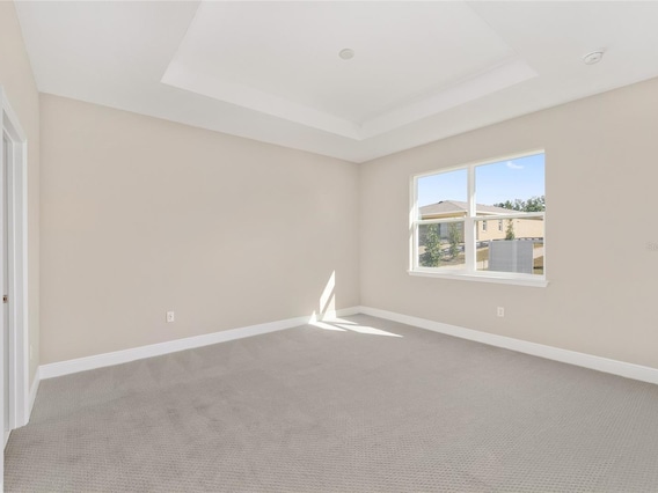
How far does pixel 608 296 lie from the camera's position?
321 cm

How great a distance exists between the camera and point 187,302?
3.80 metres

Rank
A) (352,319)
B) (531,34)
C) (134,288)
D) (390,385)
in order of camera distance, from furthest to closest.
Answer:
1. (352,319)
2. (134,288)
3. (390,385)
4. (531,34)

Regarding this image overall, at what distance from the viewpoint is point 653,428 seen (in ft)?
7.43

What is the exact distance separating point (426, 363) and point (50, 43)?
411cm

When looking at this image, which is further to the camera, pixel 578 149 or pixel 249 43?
pixel 578 149

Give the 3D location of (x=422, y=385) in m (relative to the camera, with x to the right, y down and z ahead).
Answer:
(0.79, 1.19, 2.89)

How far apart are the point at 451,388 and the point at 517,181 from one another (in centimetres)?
250

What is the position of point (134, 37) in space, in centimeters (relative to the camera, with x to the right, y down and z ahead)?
(-136, -147, 230)

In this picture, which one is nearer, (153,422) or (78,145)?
(153,422)

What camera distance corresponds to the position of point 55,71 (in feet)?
8.67

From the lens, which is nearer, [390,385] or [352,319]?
[390,385]

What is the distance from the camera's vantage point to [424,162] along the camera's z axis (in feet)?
15.5

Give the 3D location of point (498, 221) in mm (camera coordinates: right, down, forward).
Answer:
(2031, -299, 4095)

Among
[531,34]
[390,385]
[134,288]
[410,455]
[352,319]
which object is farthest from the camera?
[352,319]

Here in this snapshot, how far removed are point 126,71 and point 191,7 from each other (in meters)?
1.05

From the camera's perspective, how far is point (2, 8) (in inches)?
67.4

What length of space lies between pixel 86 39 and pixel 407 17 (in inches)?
91.1

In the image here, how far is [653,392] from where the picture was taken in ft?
9.13

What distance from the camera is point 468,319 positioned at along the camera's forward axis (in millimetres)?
4261

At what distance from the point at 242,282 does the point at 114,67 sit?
2593 millimetres

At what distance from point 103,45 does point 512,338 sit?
4706 mm

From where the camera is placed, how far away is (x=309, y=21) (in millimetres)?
2510
